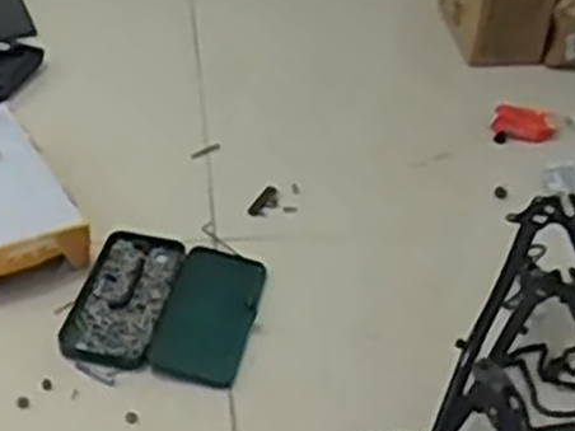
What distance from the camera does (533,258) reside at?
1509 millimetres

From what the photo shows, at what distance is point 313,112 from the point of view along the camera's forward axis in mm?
1785

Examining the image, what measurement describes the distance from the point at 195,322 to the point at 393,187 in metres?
0.521

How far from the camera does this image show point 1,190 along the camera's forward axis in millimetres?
1507

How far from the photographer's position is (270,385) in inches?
52.01

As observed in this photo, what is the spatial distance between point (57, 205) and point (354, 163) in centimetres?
53.8

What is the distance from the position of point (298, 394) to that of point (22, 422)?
347 millimetres

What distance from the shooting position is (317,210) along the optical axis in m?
1.718

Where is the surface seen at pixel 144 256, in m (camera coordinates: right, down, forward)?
(-0.206, 0.058, 1.465)

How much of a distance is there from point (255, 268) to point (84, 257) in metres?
0.248

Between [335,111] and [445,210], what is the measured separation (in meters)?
0.265

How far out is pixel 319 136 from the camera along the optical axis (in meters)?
1.766

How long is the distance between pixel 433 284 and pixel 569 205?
0.368 meters

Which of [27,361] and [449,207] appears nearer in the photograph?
[27,361]

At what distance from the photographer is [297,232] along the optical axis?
1.702 metres

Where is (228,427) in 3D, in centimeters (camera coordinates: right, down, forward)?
(-7.4, 26.5, 127.3)

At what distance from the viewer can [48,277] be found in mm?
1428

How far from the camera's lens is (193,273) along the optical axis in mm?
1451

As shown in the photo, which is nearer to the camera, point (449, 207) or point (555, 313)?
point (555, 313)

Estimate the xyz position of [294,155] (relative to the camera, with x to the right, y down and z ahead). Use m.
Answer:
(0.011, -0.100, 1.714)
